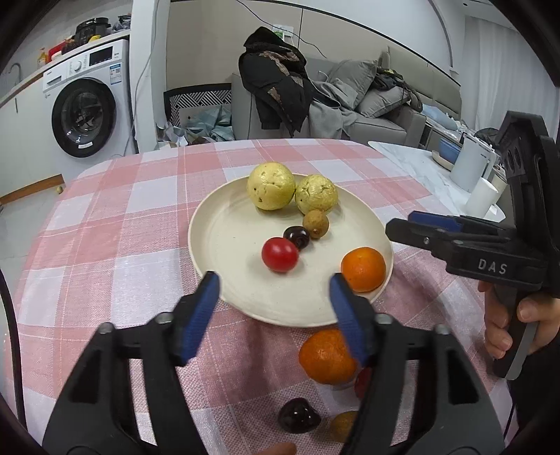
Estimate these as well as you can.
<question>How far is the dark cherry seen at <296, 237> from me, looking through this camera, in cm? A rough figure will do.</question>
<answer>roughly 19 centimeters</answer>
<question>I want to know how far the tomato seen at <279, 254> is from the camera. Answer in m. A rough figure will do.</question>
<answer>roughly 0.17 meters</answer>
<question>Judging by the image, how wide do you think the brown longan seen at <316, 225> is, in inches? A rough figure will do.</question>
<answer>roughly 1 inch</answer>
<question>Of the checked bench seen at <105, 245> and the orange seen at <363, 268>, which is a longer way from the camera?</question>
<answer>the checked bench</answer>
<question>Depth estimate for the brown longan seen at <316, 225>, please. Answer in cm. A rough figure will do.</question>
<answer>roughly 20 centimeters</answer>
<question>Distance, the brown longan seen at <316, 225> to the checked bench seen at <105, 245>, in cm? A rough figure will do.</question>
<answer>roughly 23 centimeters</answer>
